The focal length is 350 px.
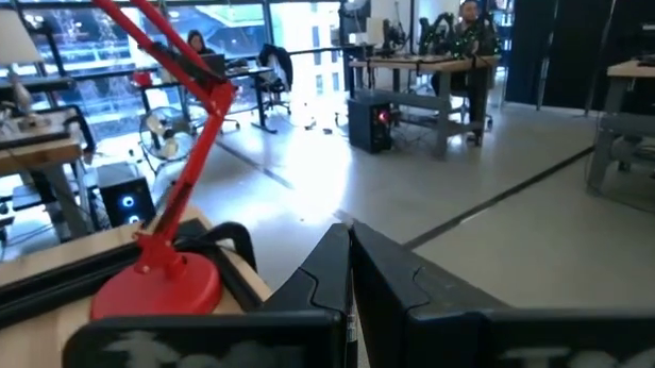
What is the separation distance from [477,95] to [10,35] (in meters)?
3.289

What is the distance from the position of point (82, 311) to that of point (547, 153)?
11.444 feet

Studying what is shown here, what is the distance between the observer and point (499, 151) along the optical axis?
10.520 ft

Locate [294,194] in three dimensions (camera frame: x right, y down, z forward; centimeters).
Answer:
(-26.1, 7.7, 268.9)

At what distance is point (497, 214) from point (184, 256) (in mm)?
2166

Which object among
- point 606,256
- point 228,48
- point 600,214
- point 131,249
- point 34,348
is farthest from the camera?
point 228,48

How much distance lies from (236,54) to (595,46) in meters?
4.173

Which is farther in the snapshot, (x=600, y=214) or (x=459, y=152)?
(x=459, y=152)

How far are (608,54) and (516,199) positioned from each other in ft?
8.477

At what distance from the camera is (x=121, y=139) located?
365.3cm

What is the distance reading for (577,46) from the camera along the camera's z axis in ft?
12.538

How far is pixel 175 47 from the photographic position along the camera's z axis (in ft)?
1.294

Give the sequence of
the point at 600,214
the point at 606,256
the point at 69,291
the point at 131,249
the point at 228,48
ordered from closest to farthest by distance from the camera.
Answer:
the point at 69,291 < the point at 131,249 < the point at 606,256 < the point at 600,214 < the point at 228,48

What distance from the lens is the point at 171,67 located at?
1.272 ft

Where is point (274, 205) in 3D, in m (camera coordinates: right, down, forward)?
(-0.387, 0.159, 2.541)

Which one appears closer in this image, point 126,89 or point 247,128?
point 126,89

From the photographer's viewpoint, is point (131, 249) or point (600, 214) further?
point (600, 214)

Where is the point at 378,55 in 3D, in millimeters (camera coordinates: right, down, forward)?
(522, -1330, 3591)

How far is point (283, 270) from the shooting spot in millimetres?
1837

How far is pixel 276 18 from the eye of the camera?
4.664 metres

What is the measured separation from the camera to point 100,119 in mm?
3672

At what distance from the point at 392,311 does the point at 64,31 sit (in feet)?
15.171

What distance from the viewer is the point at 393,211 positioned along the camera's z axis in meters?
2.342
